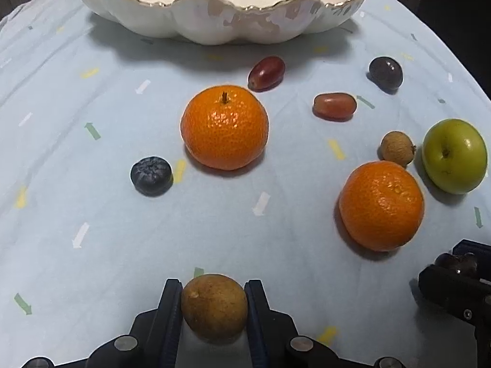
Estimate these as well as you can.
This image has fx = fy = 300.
To push the blueberry away from the green apple, which side of the blueberry does my hand go on, right or left, from the camera's view?

Right.

Which side of the blueberry do I nudge, left or right, so it ends up closer to the middle of the image?

Left.

If we cropped this photo down to only its right half, would the part of the white scalloped bowl at (139, 14) still be in it?

No.

